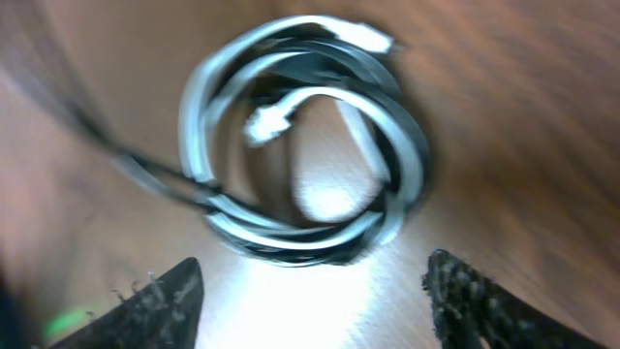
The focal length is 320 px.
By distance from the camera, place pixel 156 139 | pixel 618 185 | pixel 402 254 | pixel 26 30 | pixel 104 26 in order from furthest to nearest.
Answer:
pixel 26 30 → pixel 104 26 → pixel 156 139 → pixel 402 254 → pixel 618 185

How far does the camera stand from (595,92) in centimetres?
11.2

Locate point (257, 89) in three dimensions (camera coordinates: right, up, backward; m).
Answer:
(-0.028, 0.046, -0.173)

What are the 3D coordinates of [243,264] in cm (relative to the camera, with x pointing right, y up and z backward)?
(-3.8, -5.4, -18.7)

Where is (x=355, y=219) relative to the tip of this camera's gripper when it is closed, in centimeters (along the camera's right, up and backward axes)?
(2.3, 1.2, -5.7)

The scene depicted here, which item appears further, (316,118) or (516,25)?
(316,118)

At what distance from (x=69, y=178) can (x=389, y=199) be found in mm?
273

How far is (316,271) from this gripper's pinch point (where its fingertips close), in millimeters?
73

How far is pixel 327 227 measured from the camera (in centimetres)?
15.7

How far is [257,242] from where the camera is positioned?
0.518 ft

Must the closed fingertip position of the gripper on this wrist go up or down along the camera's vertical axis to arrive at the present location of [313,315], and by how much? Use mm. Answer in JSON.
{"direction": "down", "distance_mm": 41}

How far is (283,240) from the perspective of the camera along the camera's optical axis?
0.502 ft

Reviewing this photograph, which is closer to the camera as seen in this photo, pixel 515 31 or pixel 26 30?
pixel 515 31

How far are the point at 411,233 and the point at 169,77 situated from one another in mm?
179

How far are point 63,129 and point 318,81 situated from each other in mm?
248

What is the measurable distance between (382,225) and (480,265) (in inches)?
1.70

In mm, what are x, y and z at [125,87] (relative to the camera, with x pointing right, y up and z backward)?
(-133, 63, -229)

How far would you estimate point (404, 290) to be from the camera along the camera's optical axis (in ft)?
0.478

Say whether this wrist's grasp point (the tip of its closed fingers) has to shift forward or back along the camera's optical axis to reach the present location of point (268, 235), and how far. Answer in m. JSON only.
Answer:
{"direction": "forward", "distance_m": 0.060}

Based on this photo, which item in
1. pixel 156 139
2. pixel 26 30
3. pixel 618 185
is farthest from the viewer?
pixel 26 30

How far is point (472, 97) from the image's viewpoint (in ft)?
0.426

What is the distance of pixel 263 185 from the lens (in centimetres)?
17.8

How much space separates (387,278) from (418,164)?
0.056 metres

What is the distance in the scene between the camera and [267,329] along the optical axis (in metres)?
0.181

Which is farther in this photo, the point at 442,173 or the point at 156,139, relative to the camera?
the point at 156,139

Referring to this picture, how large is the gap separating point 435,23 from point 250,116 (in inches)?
4.09

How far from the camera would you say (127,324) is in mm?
64
